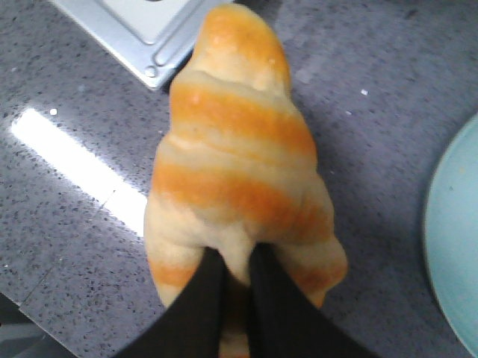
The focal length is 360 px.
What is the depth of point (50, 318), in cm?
24.3
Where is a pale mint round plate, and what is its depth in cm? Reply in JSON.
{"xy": [452, 205], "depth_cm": 26.4}
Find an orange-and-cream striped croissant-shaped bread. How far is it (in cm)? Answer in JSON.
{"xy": [236, 184], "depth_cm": 10.8}
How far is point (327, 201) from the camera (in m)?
0.131
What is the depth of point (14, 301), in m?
0.243
